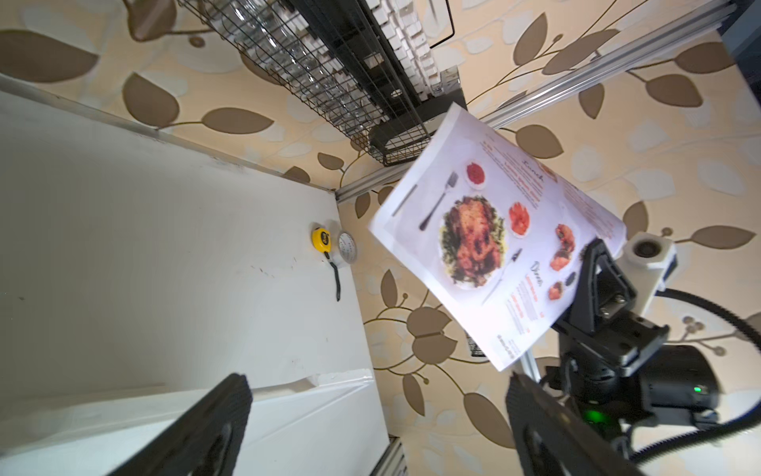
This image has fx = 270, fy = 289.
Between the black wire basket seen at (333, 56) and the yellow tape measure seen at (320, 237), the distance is 0.511 metres.
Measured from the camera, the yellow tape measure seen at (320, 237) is 0.699 metres away.
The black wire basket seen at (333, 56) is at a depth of 0.222 metres.
